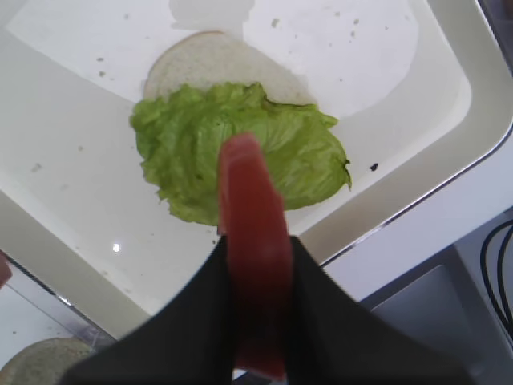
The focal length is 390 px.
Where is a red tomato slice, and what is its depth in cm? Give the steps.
Location: (249, 184)
Edge pixels: (226, 260), (292, 253)
Size in pixels = √((292 − 226)² + (260 − 253)²) = 66 px
Real size ≈ 1.6 cm
Depth = focal length × real size ÷ size in pixels = 390 × 1.6 ÷ 66 = 9.5 cm
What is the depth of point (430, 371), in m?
0.053
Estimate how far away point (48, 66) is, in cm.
18.9
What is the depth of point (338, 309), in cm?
7.6
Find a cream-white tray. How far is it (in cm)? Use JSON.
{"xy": [64, 160], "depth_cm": 20.8}
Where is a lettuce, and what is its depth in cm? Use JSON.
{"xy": [304, 152], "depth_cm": 18.3}
